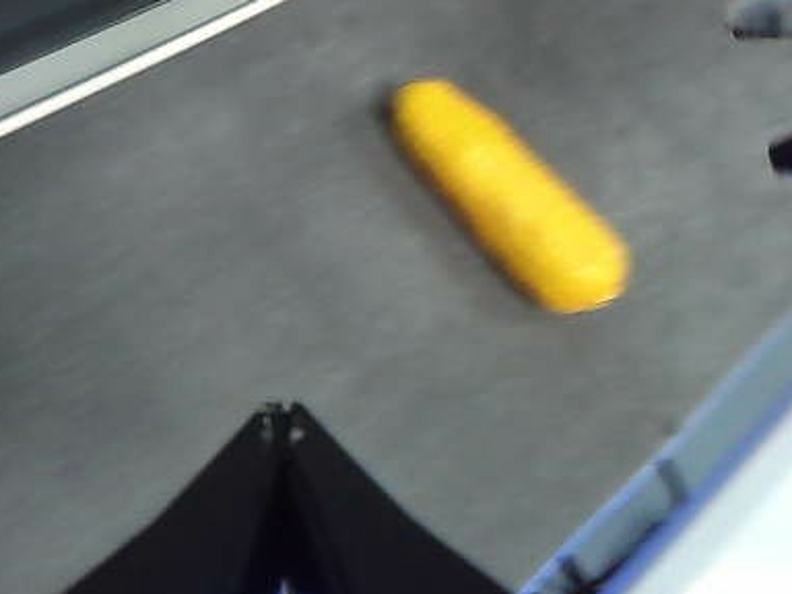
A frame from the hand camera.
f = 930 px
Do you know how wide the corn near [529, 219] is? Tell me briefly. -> It's about 1.9 inches across.
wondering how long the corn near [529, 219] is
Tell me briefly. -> It measures roughly 5.4 inches.
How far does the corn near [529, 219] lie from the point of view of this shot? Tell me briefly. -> Around 16.9 inches.
